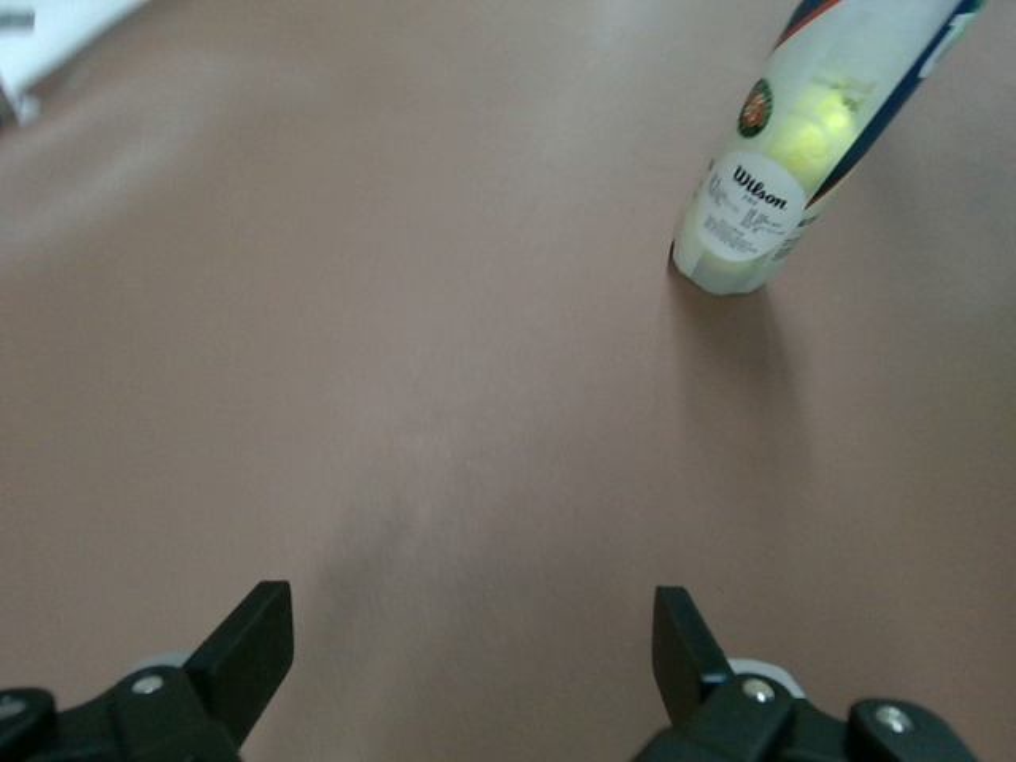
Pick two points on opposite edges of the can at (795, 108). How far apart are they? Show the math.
Physical size ≈ 7.0 cm
Edges: (759, 79), (861, 159)
Size in the image = √((861 - 759)² + (159 - 79)²) = 130 px
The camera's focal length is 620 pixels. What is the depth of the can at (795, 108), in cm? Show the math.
Distance from the camera = focal length · physical size / size in the image = 620 · 7.0 / 130 = 33.4 cm
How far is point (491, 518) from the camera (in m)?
0.300
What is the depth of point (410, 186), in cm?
42.1
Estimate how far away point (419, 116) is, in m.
0.467
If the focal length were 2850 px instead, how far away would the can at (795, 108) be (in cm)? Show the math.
Distance from the camera = focal length · physical size / size in the image = 2850 · 7.0 / 130 = 153.5 cm
